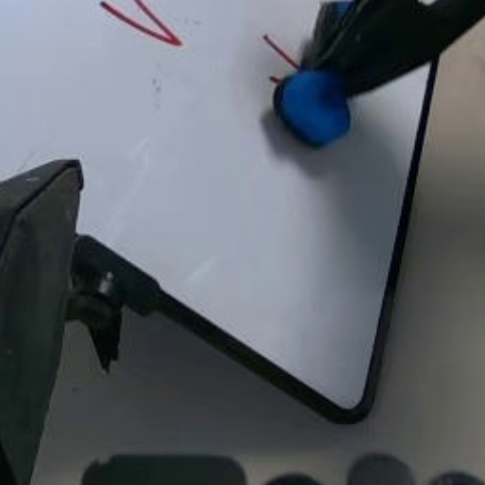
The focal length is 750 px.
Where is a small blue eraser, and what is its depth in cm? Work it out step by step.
Pixel: (309, 101)
Endpoints: (274, 108), (349, 108)
Apparent size = 349 - 274 = 75 px
Physical size: about 3.2 cm
Distance from the camera = focal length * physical size / apparent size = 750 * 3.2 / 75 = 32.0 cm
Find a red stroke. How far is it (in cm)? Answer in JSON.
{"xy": [166, 35], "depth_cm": 28.8}
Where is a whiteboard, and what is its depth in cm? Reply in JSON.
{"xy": [97, 31], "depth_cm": 26.8}
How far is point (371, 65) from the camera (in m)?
0.305
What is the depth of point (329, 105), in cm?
30.8
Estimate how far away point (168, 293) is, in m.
0.239
